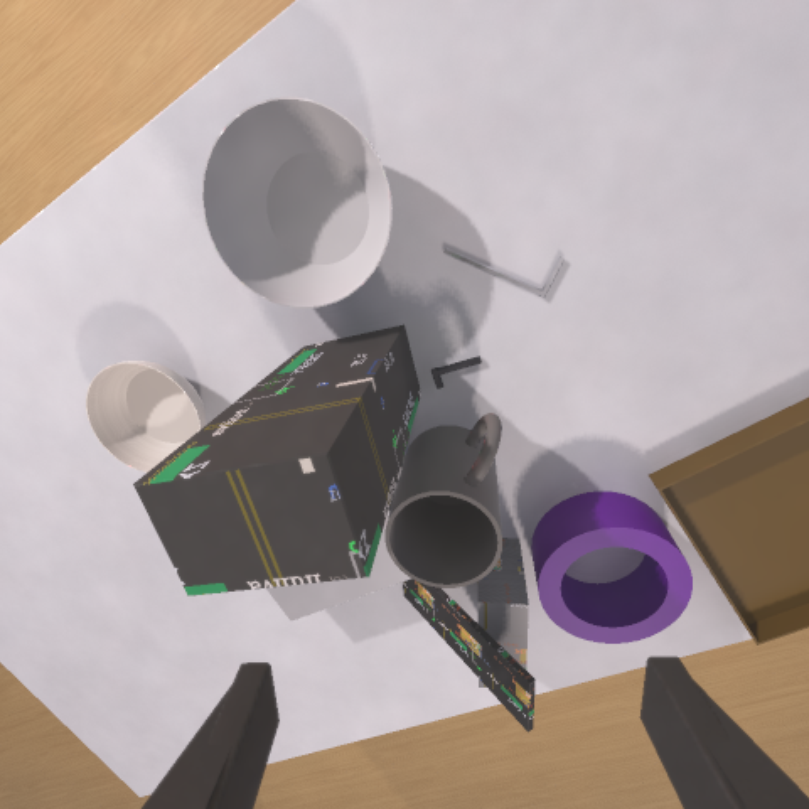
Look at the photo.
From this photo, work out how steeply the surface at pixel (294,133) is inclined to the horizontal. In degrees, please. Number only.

55

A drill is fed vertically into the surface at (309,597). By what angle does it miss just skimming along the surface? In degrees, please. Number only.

90

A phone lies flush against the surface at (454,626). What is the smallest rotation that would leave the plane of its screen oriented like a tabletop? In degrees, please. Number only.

50

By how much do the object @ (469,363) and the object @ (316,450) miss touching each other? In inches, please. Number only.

0.4

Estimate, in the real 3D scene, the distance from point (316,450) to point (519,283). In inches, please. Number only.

8.6

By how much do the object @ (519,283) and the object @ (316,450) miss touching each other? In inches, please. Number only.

2.2

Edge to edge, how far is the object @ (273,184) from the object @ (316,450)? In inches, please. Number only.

1.2

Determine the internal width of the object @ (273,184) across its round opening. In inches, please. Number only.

4.5

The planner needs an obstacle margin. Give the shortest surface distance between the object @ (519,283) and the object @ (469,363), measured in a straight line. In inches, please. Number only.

2.2

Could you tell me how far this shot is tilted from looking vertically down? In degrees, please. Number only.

23

